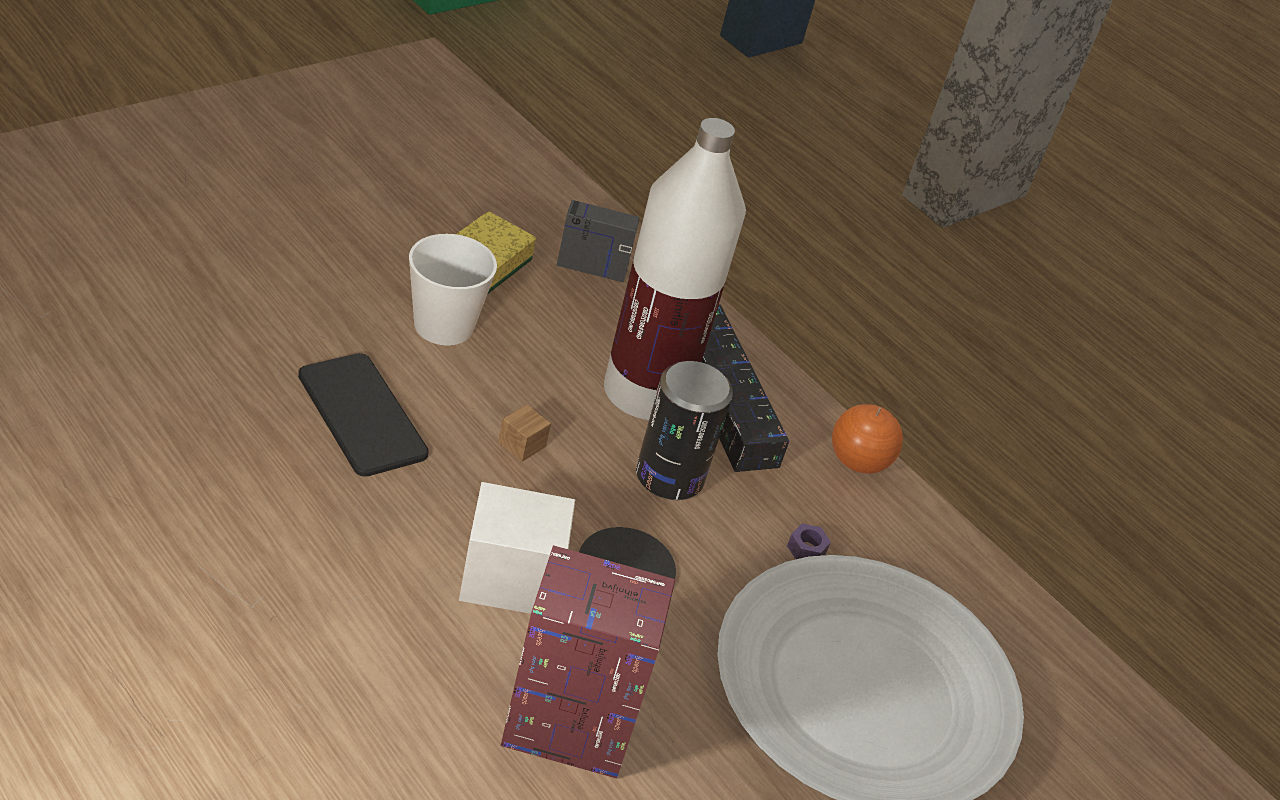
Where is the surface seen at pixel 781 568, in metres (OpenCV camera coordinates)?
(0.125, 0.149, 1.368)

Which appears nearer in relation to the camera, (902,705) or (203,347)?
(902,705)

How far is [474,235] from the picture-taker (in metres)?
1.614

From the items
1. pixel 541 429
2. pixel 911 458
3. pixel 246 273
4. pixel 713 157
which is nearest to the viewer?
pixel 713 157

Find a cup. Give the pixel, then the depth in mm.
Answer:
(451, 268), 1543 mm

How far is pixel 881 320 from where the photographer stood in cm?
319.7

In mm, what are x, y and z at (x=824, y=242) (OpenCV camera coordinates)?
(401, -342, 3361)

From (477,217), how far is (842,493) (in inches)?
20.25

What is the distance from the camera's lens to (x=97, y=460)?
133.4 cm

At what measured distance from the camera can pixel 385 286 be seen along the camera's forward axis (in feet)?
5.170

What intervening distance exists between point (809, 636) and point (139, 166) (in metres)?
0.869

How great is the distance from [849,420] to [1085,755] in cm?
37.4

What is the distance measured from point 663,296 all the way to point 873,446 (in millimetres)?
251

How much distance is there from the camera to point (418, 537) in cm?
134.1

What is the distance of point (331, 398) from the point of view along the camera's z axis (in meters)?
1.432

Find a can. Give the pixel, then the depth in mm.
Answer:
[683,430], 1368 mm

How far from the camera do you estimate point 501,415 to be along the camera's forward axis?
1472mm

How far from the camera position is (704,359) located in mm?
1529

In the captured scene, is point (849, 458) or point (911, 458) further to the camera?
point (911, 458)
